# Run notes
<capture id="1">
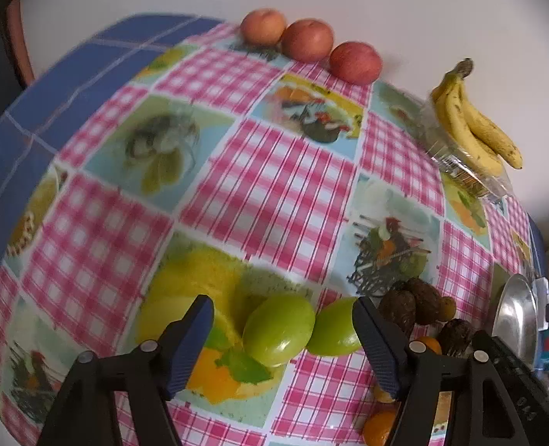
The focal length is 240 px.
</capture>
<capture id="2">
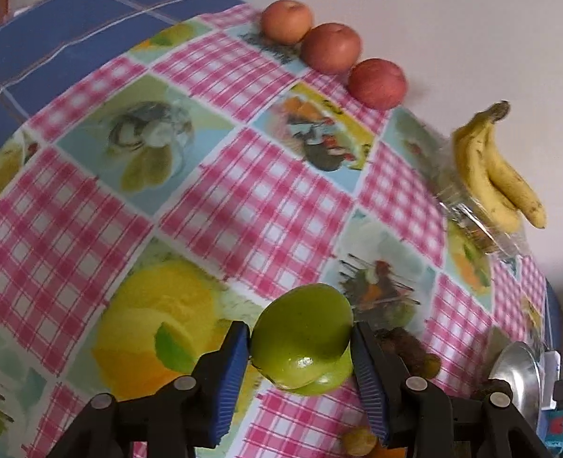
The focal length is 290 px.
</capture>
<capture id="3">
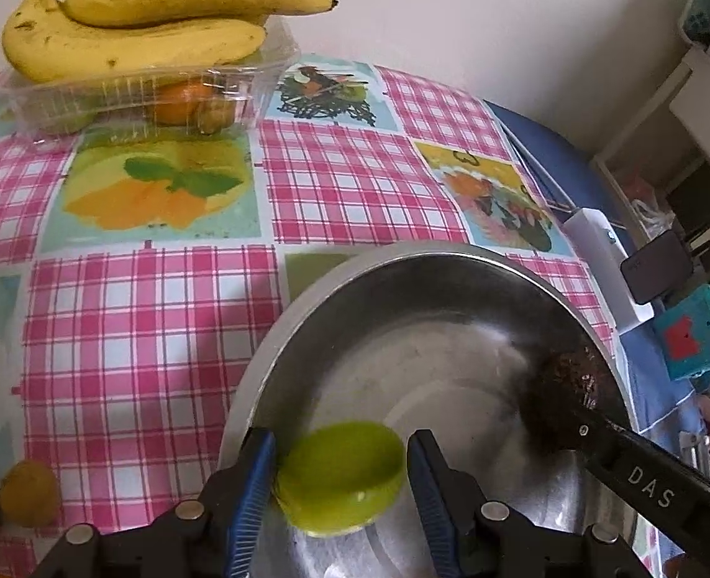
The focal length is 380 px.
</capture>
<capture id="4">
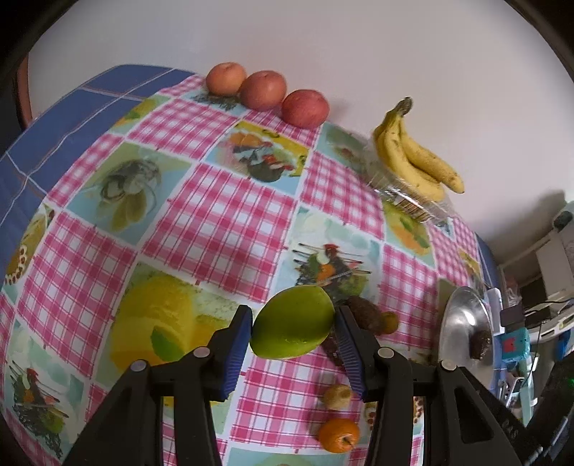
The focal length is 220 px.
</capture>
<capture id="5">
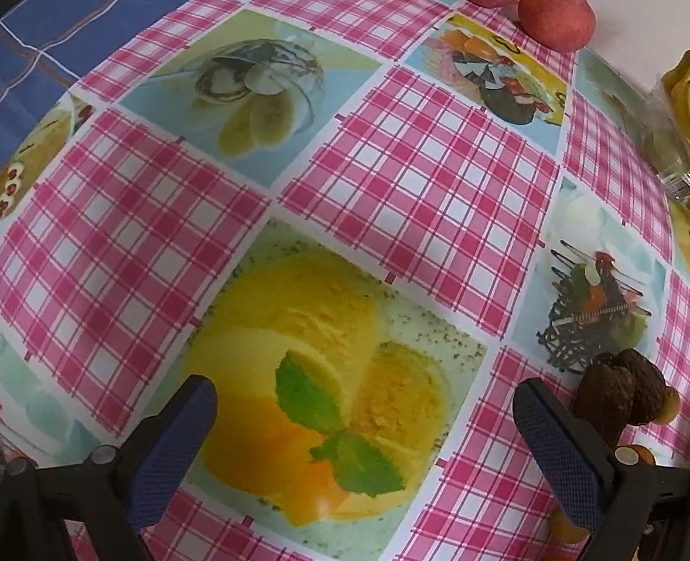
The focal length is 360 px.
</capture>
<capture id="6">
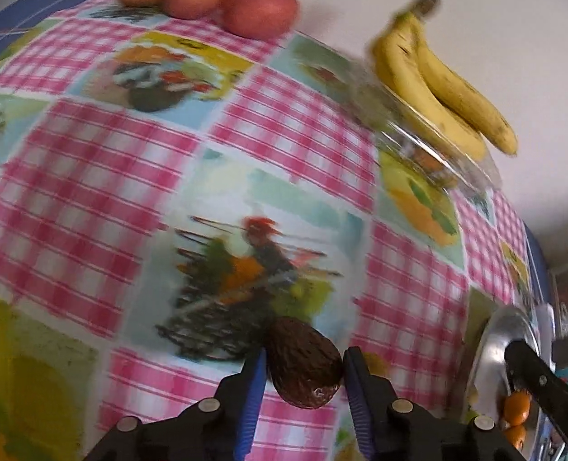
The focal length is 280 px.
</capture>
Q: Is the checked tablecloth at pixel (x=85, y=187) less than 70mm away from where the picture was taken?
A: No.
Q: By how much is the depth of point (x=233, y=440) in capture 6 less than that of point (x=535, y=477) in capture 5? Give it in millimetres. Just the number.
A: 85
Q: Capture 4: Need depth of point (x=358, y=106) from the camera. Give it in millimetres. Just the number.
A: 348
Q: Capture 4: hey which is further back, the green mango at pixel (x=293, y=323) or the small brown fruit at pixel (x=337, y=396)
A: small brown fruit
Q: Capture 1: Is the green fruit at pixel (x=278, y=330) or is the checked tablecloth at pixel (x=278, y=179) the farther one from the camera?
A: checked tablecloth
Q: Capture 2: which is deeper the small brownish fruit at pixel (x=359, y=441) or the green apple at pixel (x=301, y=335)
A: small brownish fruit
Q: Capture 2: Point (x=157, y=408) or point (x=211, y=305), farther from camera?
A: point (x=211, y=305)
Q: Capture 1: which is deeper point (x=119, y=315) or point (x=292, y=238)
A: point (x=292, y=238)
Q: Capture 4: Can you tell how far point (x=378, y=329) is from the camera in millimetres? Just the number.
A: 192
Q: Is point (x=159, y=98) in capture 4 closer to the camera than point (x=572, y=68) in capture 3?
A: Yes.
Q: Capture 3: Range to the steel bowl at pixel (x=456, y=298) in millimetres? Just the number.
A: 196
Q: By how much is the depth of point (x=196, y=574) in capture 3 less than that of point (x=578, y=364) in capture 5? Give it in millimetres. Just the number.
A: 107
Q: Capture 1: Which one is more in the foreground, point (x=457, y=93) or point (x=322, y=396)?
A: point (x=322, y=396)
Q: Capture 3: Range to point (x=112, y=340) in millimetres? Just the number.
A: 136
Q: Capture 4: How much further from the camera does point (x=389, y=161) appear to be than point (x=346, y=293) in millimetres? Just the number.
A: 47
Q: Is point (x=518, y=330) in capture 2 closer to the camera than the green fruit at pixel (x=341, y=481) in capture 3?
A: No.
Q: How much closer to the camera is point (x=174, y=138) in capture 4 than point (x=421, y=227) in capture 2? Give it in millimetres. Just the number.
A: 67
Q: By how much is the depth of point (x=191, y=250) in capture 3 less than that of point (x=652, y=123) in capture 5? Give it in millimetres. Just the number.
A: 42
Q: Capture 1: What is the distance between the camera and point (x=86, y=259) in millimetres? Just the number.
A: 143
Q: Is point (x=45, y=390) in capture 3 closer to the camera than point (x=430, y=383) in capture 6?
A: Yes.
